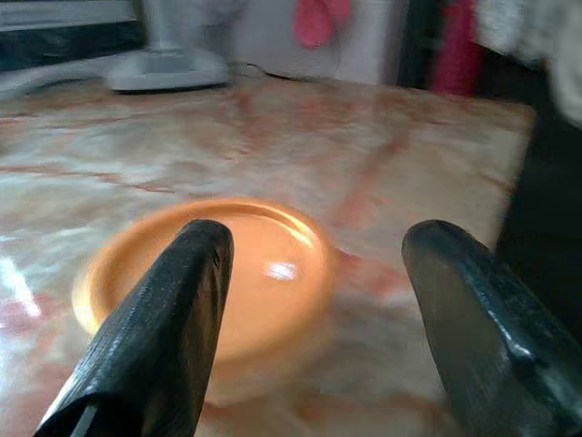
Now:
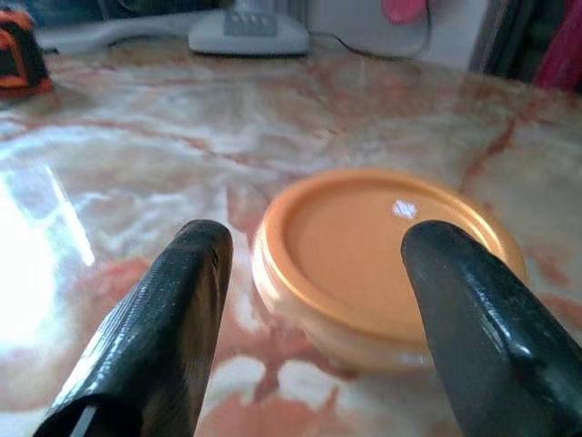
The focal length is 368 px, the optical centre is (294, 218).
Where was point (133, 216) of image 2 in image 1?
[39, 251]
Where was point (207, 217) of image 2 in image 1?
[112, 243]
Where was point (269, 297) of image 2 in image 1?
hidden
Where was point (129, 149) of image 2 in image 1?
[39, 190]
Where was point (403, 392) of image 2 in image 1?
[276, 371]
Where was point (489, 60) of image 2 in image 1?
[397, 73]
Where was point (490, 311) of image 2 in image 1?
on the gripper
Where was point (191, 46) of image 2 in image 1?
[111, 86]
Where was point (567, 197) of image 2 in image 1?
[447, 185]
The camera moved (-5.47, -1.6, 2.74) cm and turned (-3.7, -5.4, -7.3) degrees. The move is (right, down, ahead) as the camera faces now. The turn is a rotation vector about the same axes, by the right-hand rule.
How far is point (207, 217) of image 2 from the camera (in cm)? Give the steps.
Same point in image 1: (112, 243)
Lens distortion: small
With the camera's turn undone = (112, 243) rotated by (3.7, 5.4, 7.3) degrees = (153, 199)
Shift in x = 153 - 207 = -54 px
Pixels from centre = 153 - 294 = -141 px
Depth = (focal length * move right - pixels from centre * move ahead) / shift = (368 * (-5.47) - (-141) * 2.74) / (-54) = (-2012.96 - (-386.34)) / (-54) = -1626.62 / (-54) = 30.1 cm
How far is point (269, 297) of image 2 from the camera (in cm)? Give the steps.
Same point in image 1: hidden, so can't triangulate
Depth by eye: about 17.4 cm
